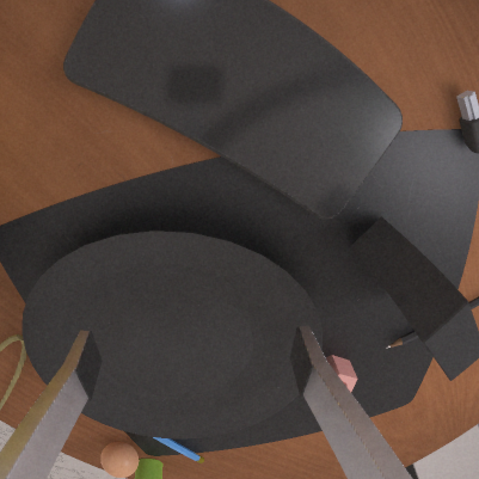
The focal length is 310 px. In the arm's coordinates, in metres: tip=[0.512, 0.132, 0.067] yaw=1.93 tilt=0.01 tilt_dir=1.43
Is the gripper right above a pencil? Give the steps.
Pencil: pixel (182, 449)
Where the gripper would land: (193, 288)
Offset right in the picture ≈ -0.023 m
Offset up in the picture ≈ -0.220 m
Picture right, in the arm's axes = (cos(yaw), sin(yaw)) = (cos(1.93), sin(1.93)) = (-0.352, 0.936)
Picture up, in the arm's axes = (-sin(yaw), cos(yaw)) = (-0.936, -0.352)
Move = offset right × picture right + offset up × picture up = -0.023 × (-0.352, 0.936) + (-0.220) × (-0.936, -0.352) = (0.214, 0.056) m
New position = tip + move = (0.512, 0.132) + (0.214, 0.056) = (0.726, 0.188) m
Length of the move = √(0.214² + 0.056²) = 0.221 m
Lined up (within 0.02 m)? 0.221 ≥ 0.02, so no
